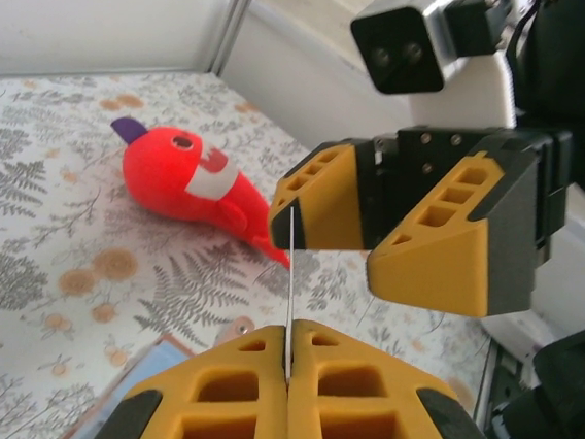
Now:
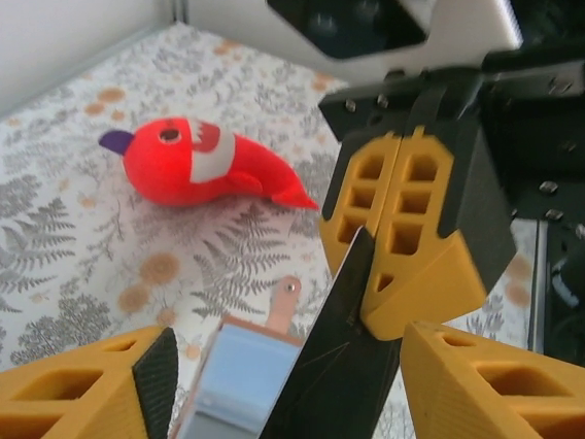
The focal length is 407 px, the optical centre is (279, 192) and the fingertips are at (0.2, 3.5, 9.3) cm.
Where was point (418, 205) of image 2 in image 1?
[458, 199]
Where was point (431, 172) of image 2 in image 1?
[479, 180]
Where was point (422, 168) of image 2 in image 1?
[473, 176]
